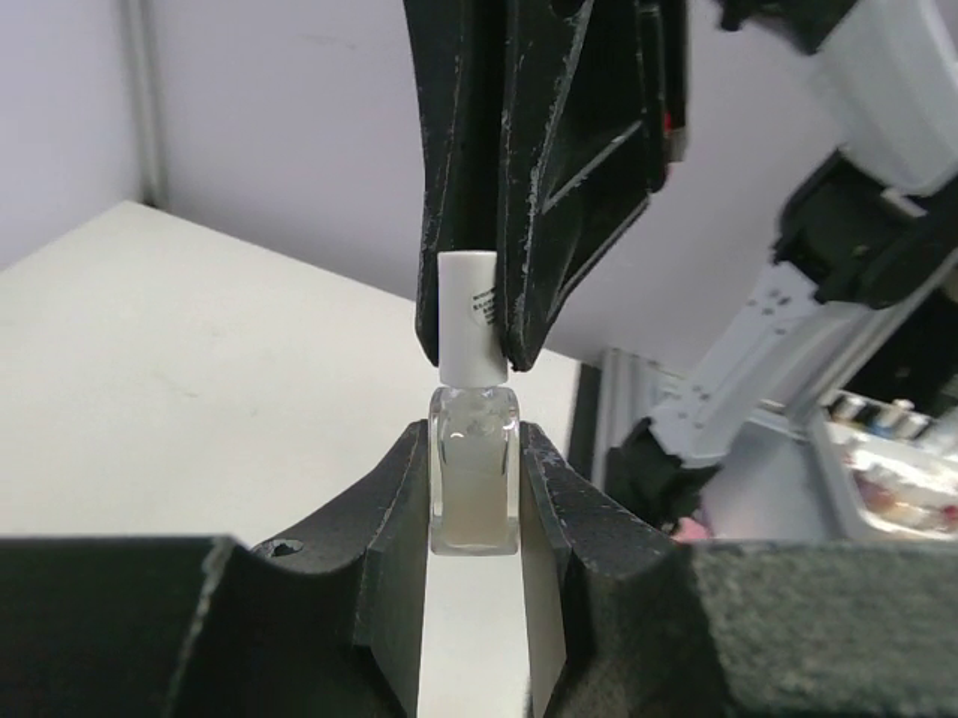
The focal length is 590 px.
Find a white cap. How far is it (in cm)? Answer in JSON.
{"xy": [470, 352], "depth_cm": 13.0}
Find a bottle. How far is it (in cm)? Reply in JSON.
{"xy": [473, 412], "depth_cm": 12.8}
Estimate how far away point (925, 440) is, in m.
0.840
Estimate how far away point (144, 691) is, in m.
0.029
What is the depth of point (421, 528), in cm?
10.8
